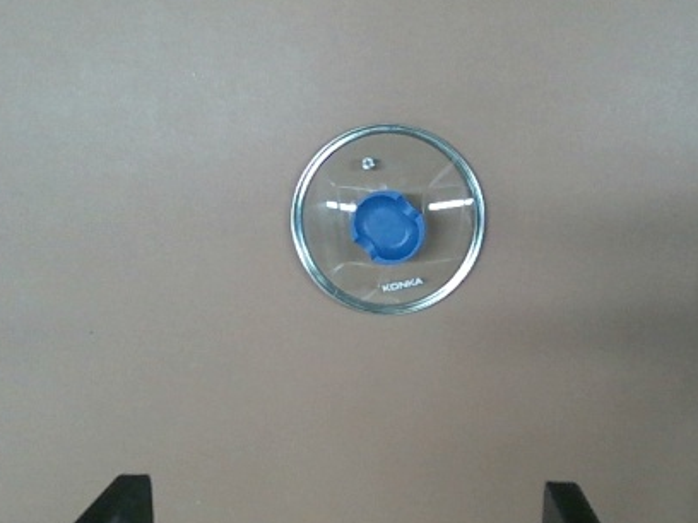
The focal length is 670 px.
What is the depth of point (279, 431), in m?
0.636
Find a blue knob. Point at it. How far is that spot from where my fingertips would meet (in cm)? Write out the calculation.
Where the fingertips would meet: at (348, 519), depth ≈ 16.4 cm
Blue knob: at (387, 226), depth ≈ 54.1 cm
Ahead = object depth − fingertip depth = 54.1 − 16.4 = 37.7 cm
Right of the fingertips ≈ 0.8 cm
Down from the fingertips ≈ -9.7 cm
Distance = √(ahead² + right² + down²) = √(37.7² + 0.8² + (-9.7)²) = 38.9 cm
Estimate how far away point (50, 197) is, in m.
0.601
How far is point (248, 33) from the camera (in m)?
0.576
